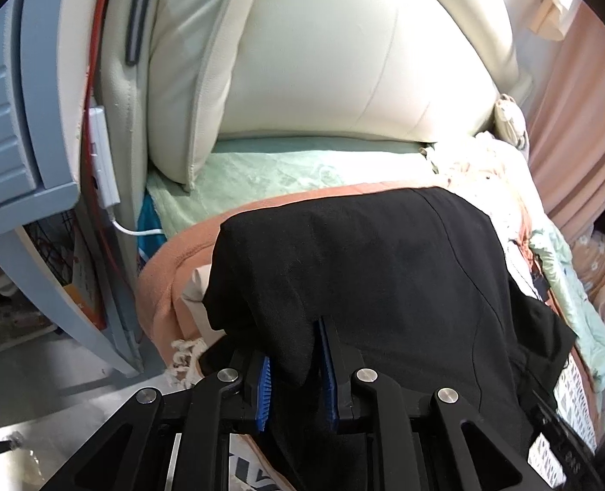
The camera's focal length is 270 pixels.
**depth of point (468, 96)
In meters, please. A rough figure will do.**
approx. 0.62 m

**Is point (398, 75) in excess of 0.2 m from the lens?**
yep

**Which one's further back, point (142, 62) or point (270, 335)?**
point (142, 62)

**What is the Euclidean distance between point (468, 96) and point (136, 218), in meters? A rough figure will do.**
approx. 0.89 m

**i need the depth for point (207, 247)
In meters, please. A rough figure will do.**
approx. 0.23 m

